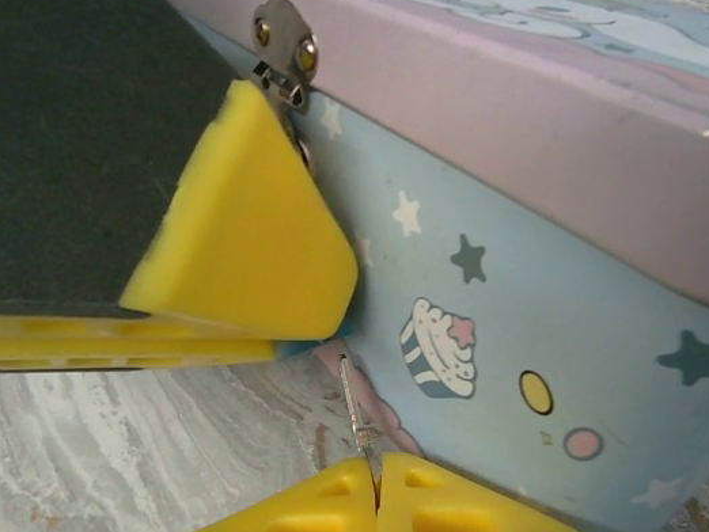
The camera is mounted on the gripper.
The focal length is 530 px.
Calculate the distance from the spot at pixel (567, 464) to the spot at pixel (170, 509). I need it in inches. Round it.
5
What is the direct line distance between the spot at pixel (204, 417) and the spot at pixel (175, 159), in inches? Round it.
5
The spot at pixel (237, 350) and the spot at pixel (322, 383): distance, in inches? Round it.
3
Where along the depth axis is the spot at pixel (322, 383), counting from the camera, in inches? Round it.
7
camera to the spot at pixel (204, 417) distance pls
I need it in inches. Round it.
7
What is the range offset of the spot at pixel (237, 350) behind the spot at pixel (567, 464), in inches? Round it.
1
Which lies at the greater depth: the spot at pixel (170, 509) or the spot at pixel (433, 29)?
spot at pixel (170, 509)
